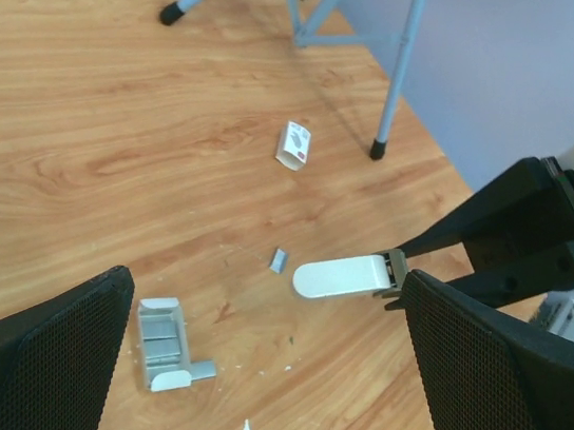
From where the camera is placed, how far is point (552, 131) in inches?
26.40

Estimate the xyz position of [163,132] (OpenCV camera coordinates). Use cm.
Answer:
(-12.1, -8.0, 43.7)

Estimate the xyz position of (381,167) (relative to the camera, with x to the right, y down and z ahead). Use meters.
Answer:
(0.126, -0.064, 0.620)

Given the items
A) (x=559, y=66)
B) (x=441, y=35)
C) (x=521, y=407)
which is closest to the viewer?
(x=521, y=407)

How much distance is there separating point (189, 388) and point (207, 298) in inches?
2.89

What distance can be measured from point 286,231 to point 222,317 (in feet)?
0.407

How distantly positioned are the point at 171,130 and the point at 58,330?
37.1 cm

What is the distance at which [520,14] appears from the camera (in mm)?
661

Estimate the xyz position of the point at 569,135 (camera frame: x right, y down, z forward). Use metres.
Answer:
(0.400, -0.113, 0.659)

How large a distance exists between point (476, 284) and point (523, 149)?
0.497 meters

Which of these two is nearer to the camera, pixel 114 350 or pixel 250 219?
pixel 114 350

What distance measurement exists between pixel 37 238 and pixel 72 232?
0.025 meters

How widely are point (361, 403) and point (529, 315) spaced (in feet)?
1.165

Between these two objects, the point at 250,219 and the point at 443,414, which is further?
the point at 250,219

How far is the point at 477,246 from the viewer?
335 mm

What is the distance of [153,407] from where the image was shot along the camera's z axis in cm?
30.7

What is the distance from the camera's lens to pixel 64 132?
0.376 metres

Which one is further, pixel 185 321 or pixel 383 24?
pixel 383 24

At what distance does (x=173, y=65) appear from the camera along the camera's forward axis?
49.2 centimetres

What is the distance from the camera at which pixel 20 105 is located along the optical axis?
1.197ft

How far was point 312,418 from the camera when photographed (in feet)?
1.217

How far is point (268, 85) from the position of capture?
1.875ft

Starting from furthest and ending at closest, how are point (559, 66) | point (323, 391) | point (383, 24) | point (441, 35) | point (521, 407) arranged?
point (383, 24)
point (441, 35)
point (559, 66)
point (323, 391)
point (521, 407)
